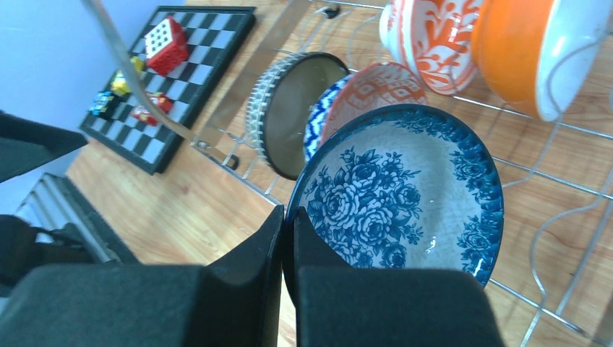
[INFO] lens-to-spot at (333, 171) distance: 17cm
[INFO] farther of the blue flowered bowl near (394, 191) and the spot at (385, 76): The spot at (385, 76)
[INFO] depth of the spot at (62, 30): 59cm
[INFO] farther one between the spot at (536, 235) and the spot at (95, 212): The spot at (95, 212)
